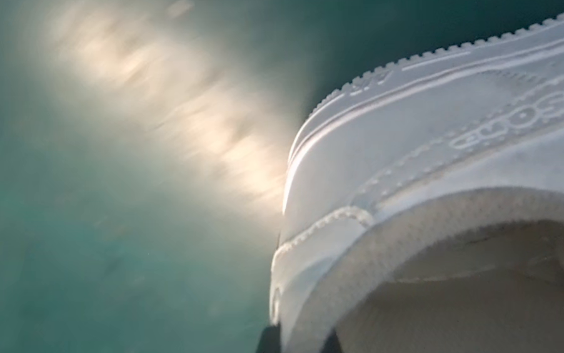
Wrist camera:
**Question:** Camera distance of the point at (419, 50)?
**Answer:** 15.9 cm.

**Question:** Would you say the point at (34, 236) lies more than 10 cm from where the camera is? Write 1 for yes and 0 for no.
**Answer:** 1

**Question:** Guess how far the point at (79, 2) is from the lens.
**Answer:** 17.1 cm.

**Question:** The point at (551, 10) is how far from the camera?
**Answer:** 14.6 cm.

